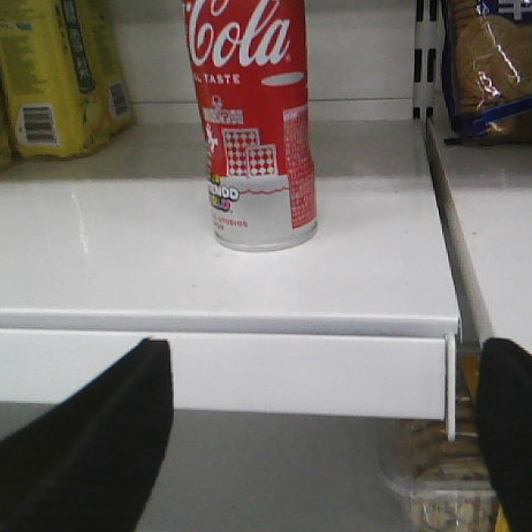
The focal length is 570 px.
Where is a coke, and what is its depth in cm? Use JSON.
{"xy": [251, 111], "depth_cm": 24.2}
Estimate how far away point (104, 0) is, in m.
0.495
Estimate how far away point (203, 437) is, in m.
0.584
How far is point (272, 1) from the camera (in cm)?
22.9
